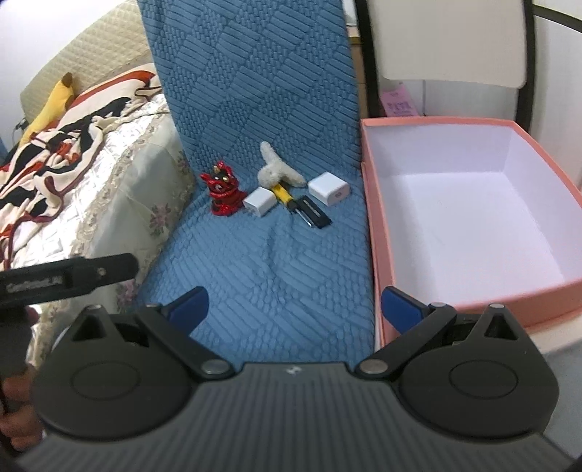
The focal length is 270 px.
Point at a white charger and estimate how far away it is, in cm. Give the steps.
Location: (326, 187)
Edges: (314, 178), (343, 199)
Apparent span = √((343 − 314)² + (199 − 178)²) = 36 px
True span ≈ 5.8 cm
Distance from the camera = focal length × true span / apparent span = 270 × 5.8 / 36 = 43.5 cm
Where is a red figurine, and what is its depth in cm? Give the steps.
Location: (227, 197)
Edges: (211, 174), (235, 212)
Apparent span = √((235 − 211)² + (212 − 174)²) = 45 px
True span ≈ 7.6 cm
Distance from the camera = focal length × true span / apparent span = 270 × 7.6 / 45 = 45.6 cm
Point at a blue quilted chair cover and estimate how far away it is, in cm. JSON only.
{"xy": [247, 72], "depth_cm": 36.8}
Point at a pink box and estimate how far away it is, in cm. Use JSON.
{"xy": [475, 217], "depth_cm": 35.1}
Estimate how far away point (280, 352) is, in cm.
28.5
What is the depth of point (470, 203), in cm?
37.1
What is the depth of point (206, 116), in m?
0.422
